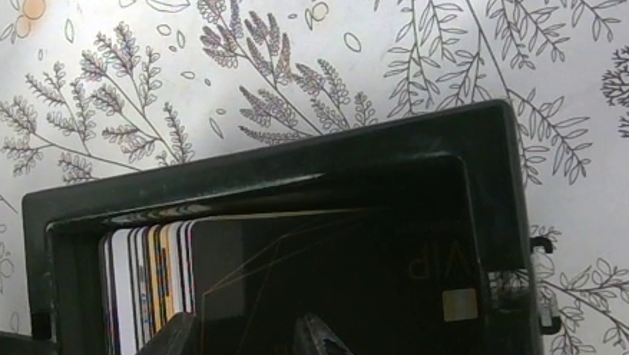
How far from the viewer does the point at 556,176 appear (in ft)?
0.613

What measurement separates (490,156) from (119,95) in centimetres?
16.7

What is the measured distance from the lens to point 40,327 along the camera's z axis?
14.9 cm

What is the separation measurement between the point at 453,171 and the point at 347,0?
10.7cm

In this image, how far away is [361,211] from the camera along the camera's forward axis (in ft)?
0.519

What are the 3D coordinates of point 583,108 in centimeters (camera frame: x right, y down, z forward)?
(7.5, -1.9, 18.7)

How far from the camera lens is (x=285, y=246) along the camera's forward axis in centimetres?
15.3

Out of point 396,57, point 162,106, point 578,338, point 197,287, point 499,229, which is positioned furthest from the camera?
point 162,106

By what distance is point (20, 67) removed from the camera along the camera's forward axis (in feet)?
0.859

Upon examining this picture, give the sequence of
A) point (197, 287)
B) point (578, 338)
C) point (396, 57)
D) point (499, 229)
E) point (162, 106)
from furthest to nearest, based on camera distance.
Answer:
point (162, 106) > point (396, 57) > point (578, 338) > point (197, 287) > point (499, 229)

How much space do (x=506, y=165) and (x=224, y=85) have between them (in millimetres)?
132

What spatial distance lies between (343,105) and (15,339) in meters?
0.152

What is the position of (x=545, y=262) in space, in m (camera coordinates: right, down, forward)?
(0.066, 0.025, 0.185)

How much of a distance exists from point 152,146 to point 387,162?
0.134m

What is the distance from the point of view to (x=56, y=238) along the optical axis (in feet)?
0.499

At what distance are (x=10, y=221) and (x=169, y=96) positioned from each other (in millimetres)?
94

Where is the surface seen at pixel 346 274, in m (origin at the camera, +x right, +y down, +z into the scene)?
(0.007, 0.025, 0.156)

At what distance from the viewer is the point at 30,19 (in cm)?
26.2

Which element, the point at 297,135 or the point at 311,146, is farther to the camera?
the point at 297,135

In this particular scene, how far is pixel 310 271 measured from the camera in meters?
0.154

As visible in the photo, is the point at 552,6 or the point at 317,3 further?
the point at 317,3

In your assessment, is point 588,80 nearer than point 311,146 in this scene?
No

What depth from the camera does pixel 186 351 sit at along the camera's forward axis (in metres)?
0.115
